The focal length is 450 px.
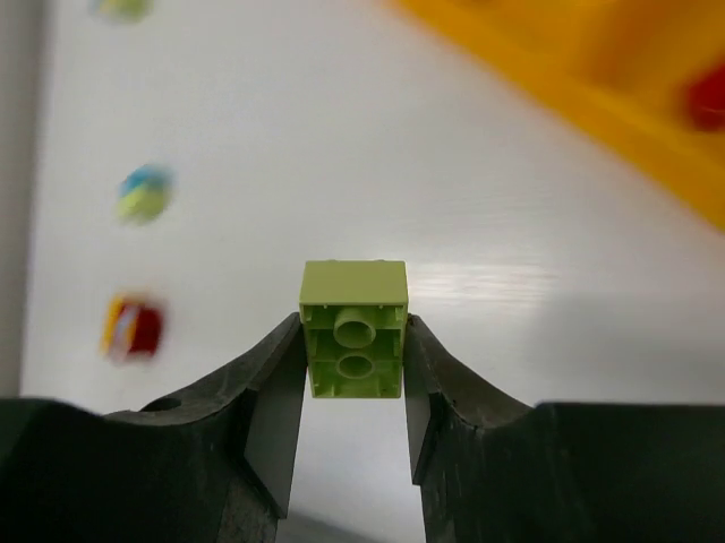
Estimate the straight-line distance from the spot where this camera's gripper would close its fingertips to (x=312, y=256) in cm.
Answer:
23.9

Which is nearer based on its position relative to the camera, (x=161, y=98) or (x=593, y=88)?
(x=593, y=88)

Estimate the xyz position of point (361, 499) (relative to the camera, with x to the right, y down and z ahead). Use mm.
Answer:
(-8, 179, 342)

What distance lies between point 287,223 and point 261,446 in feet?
1.072

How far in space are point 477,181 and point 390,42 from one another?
14.3cm

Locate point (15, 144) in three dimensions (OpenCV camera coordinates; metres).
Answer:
(-0.583, -0.203, 0.717)

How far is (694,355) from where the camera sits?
24.2 cm

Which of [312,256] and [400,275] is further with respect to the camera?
[312,256]

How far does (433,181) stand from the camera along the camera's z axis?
329 millimetres

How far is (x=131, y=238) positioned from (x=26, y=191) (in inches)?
14.33

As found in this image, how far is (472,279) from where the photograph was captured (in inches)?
12.16

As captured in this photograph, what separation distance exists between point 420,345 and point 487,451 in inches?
2.54

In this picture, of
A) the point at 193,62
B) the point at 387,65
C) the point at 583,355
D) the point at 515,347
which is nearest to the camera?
the point at 583,355

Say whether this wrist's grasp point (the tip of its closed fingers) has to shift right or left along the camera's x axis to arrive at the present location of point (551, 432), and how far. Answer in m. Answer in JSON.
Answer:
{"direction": "right", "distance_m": 0.019}

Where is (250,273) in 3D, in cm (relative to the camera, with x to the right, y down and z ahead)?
(-11.4, 0.5, 41.7)

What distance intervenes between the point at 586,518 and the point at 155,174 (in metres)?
0.557

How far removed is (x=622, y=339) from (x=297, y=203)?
0.891ft

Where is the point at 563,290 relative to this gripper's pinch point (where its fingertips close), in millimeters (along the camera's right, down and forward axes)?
(126, -5, 129)

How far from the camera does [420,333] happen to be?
122 millimetres

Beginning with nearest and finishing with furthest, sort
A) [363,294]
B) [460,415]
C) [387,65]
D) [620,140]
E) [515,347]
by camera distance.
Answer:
[460,415], [363,294], [620,140], [515,347], [387,65]

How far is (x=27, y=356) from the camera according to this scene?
630 millimetres

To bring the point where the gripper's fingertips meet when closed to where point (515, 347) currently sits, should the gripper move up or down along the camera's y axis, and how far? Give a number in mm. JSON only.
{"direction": "down", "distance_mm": 33}

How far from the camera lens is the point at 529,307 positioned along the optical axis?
0.289m

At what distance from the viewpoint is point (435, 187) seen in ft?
1.077

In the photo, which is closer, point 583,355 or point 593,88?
point 593,88

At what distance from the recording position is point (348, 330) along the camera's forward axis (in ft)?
0.445

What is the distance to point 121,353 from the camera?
47.0 cm
